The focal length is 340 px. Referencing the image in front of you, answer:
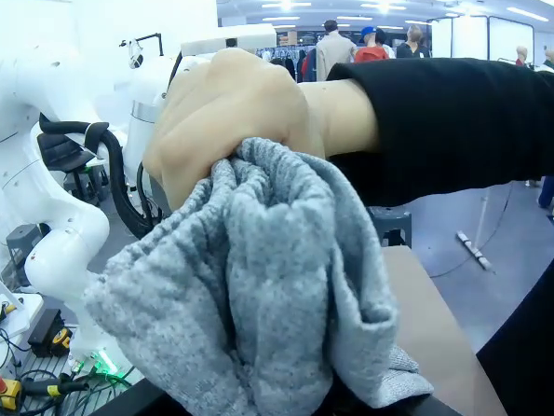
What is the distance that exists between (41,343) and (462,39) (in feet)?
20.371

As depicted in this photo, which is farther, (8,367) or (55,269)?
(8,367)

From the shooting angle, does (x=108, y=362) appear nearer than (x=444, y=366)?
No

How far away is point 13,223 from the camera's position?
7.768ft

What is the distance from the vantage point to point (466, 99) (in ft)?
0.698

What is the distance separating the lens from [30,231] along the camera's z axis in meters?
2.232

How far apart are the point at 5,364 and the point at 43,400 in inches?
7.03

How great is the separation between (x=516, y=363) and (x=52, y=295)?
2.748 feet

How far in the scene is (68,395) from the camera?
2.012 ft

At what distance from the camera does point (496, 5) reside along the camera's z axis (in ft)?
12.186

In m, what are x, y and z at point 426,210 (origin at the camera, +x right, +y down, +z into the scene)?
(1.344, 0.012, 2.830)

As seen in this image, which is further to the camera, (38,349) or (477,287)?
(477,287)

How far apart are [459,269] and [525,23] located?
15.313ft

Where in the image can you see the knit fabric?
(249,304)

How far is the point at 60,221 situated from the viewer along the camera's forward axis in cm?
61.2

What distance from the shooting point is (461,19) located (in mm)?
4430

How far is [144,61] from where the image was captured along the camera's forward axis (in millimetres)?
2232

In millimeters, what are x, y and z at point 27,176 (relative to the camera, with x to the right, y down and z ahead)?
(-501, -69, 547)
